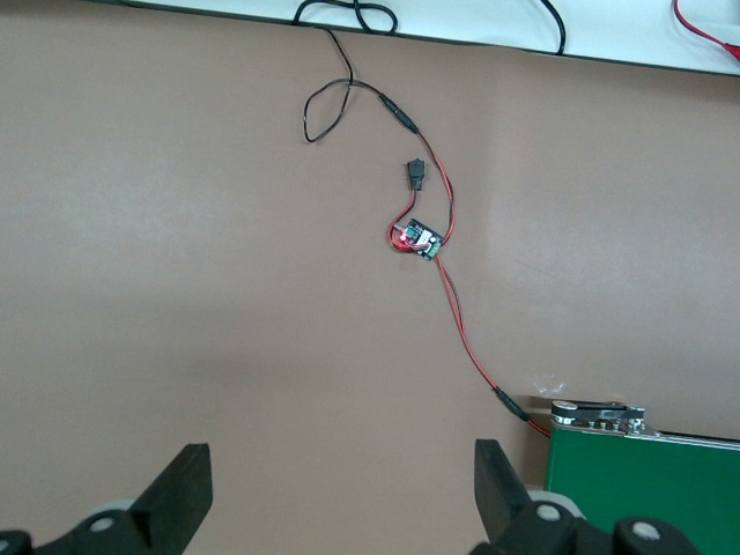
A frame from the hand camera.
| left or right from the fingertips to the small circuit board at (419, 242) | right |
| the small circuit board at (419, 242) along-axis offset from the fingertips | 0.414 m |
